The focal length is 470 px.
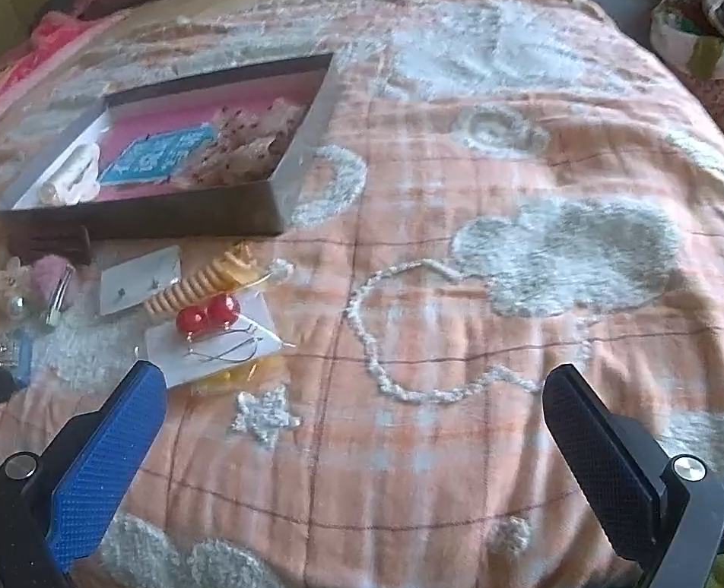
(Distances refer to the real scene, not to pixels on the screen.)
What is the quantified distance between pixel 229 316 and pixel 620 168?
28.1 centimetres

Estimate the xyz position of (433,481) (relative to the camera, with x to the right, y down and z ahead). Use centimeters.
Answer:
(3.2, 8.4, 19.4)

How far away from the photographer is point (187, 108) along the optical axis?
0.468 meters

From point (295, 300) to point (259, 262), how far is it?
1.66 inches

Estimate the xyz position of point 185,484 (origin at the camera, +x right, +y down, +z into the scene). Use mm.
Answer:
(-86, 97, 207)

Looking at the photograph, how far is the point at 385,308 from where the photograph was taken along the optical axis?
0.254 m

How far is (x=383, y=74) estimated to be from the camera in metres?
0.447

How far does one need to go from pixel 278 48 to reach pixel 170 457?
1.706ft

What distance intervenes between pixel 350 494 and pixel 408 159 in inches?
9.21

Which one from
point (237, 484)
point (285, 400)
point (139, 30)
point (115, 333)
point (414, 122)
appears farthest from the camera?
point (139, 30)

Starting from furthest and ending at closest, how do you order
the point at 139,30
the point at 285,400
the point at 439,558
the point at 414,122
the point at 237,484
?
the point at 139,30
the point at 414,122
the point at 285,400
the point at 237,484
the point at 439,558

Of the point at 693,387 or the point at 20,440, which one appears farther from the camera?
the point at 20,440

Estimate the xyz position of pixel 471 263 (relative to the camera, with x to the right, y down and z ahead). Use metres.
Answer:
(0.063, -0.017, 0.264)

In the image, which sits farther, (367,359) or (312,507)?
(367,359)

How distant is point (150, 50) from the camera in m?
0.646

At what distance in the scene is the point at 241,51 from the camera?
55.5 centimetres

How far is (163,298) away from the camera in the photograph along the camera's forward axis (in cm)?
26.0

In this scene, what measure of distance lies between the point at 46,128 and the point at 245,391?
1.889 ft

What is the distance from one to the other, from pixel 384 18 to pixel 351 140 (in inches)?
14.14

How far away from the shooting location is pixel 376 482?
197 mm

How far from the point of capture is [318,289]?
10.65 inches

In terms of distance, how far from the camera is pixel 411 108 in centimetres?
38.4

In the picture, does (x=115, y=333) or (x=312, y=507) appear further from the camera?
(x=115, y=333)
